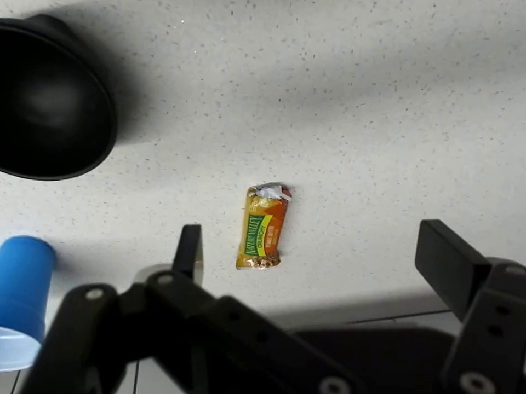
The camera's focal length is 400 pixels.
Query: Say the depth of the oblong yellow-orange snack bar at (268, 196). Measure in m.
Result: about 0.40 meters
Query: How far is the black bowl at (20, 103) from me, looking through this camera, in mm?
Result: about 320 millimeters
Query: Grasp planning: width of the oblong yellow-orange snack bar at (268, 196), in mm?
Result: about 40 millimeters
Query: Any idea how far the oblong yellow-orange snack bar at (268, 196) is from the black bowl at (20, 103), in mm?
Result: about 233 millimeters
